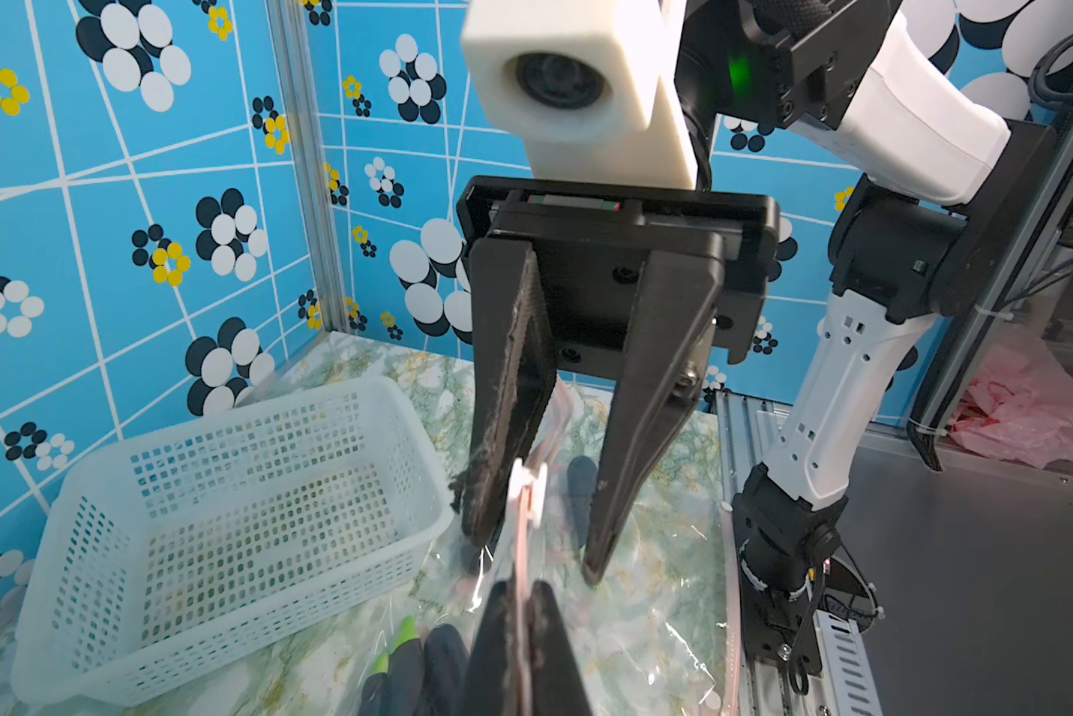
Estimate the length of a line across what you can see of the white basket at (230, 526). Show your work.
Actual span ≈ 25.8 cm
Edge pixels: (161, 430), (259, 647)
Apparent span = √((259 - 161)² + (647 - 430)²) = 238 px
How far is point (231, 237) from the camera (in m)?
0.763
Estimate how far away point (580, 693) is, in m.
0.069
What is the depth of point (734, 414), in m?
0.819
